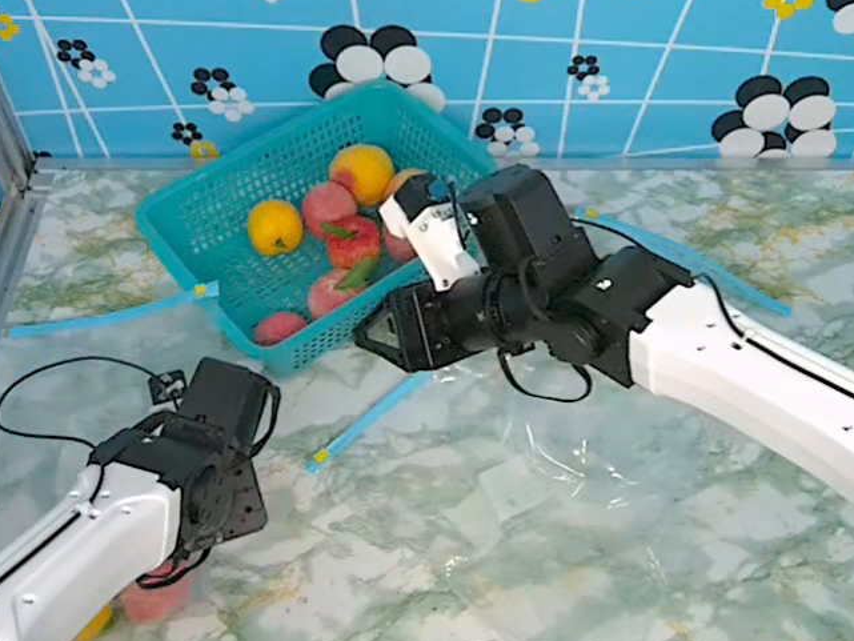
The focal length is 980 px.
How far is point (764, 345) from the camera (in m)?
0.57
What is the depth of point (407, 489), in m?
0.96
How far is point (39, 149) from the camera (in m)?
1.26
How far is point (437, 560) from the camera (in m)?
0.91
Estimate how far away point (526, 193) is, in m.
0.65
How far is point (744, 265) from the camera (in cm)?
112.9
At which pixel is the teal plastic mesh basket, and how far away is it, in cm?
(204, 220), 110.4 cm
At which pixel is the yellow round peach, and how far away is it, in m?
(276, 225), 1.102 m
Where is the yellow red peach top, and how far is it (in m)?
(361, 169), 1.142 m
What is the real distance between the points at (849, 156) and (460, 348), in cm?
75.1
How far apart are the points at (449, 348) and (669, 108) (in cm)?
60.1
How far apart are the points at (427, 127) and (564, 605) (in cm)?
54.7
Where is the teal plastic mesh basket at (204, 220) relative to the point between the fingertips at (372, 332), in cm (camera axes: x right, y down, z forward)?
-20.4, -10.4, 27.3
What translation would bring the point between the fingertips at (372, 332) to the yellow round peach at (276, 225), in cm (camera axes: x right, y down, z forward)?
-12.3, -9.8, 27.1
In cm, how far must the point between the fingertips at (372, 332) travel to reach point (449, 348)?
10.3
